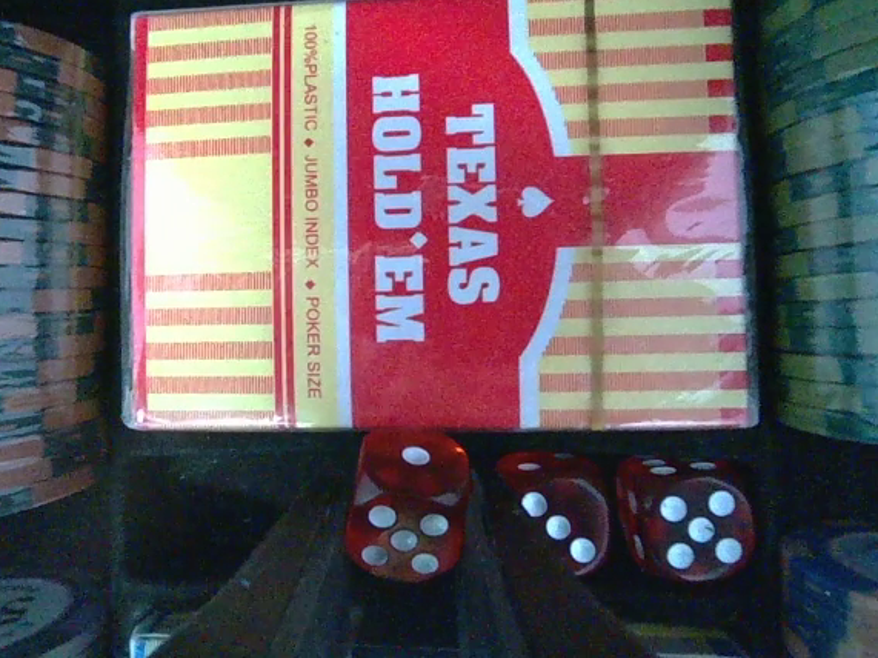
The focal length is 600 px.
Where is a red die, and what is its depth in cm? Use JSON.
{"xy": [688, 520], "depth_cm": 8.7}
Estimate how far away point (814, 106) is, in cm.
7.8
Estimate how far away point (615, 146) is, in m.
0.085
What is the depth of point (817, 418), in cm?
7.9
